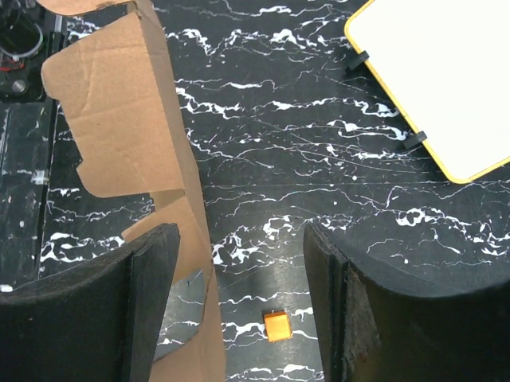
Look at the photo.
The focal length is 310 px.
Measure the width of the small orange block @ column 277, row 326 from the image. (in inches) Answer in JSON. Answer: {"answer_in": 1.2}
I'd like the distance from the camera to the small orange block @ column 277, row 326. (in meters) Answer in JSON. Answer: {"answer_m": 0.385}
